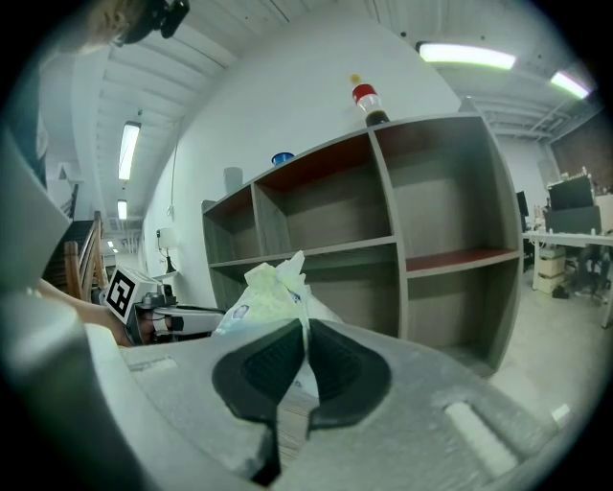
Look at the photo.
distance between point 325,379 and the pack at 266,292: 8.0 cm
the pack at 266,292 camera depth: 11.4 cm
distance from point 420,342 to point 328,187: 52.8 cm
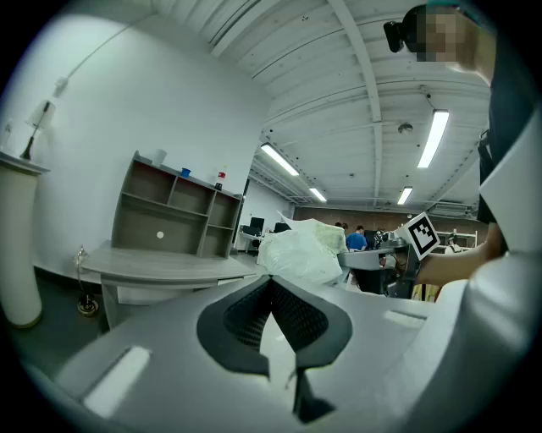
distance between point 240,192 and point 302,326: 130.7 cm
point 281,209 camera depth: 499.1 cm
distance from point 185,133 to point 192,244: 92.5 cm
